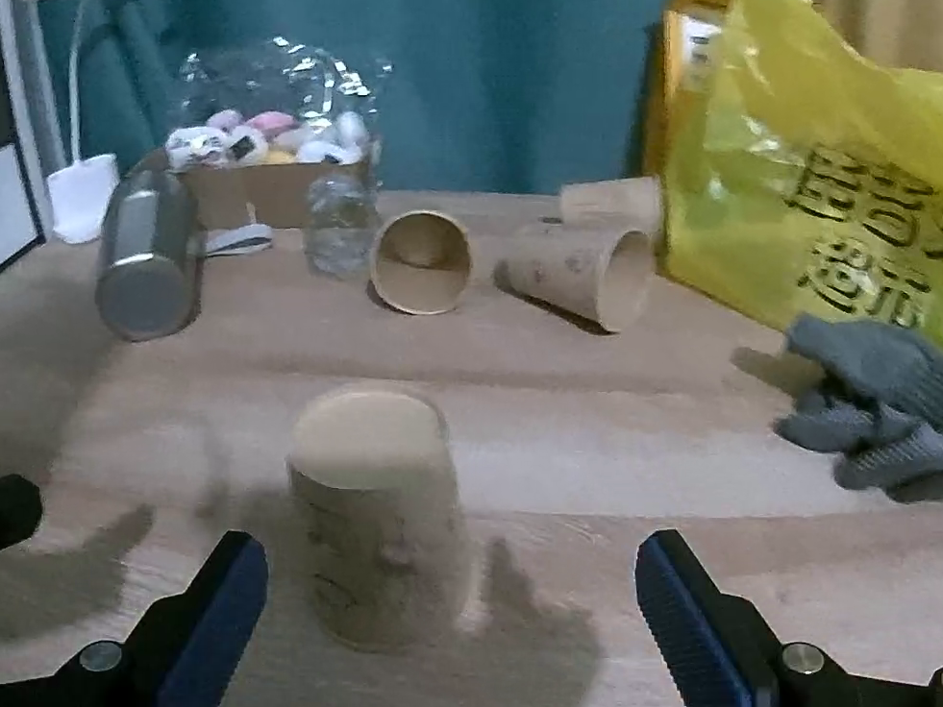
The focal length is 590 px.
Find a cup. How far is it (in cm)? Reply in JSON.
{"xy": [371, 467], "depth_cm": 17.8}
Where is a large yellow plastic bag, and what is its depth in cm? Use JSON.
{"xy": [835, 184], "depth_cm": 34.9}
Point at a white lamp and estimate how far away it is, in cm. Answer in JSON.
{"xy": [77, 189], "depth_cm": 55.4}
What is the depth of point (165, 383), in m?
0.35
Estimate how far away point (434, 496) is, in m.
0.18
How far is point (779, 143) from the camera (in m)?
0.36
